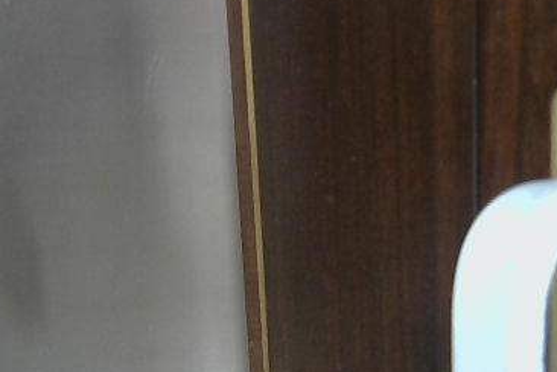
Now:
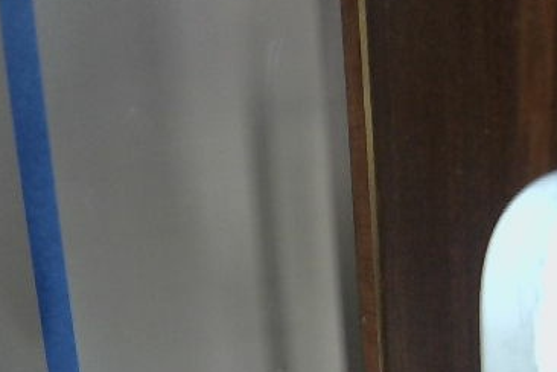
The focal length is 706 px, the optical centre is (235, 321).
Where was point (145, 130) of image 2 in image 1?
[11, 145]
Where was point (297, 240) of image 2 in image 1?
[179, 262]
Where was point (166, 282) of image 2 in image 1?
[34, 305]
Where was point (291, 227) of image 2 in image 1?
[172, 250]
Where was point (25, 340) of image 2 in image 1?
out of view
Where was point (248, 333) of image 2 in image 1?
[125, 358]
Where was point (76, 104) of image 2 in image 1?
out of view
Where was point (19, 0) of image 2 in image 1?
out of view
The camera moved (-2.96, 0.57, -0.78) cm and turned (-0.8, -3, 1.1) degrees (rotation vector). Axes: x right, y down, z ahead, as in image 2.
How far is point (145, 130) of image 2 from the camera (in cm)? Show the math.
In image 1: (11, 145)
Lens distortion: small
Corrected for the turn = (11, 145) rotated by (0.8, 3, -1.1) degrees = (47, 141)
Disparity in x = 47 - 145 = -98 px
Pixels from centre = 47 - 235 = -188 px
Depth = (focal length * move right - pixels from centre * move ahead) / disparity = (706 * (-2.96) - (-188) * (-0.78)) / (-98) = (-2089.76 - 146.64) / (-98) = -2236.4 / (-98) = 22.8 cm
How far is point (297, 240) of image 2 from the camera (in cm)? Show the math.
In image 1: (179, 262)
Lens distortion: small
Corrected for the turn = (179, 262) rotated by (0.8, 3, -1.1) degrees = (215, 253)
Disparity in x = 215 - 297 = -82 px
Pixels from centre = 215 - 235 = -20 px
Depth = (focal length * move right - pixels from centre * move ahead) / disparity = (706 * (-2.96) - (-20) * (-0.78)) / (-82) = (-2089.76 - 15.6) / (-82) = -2105.36 / (-82) = 25.7 cm
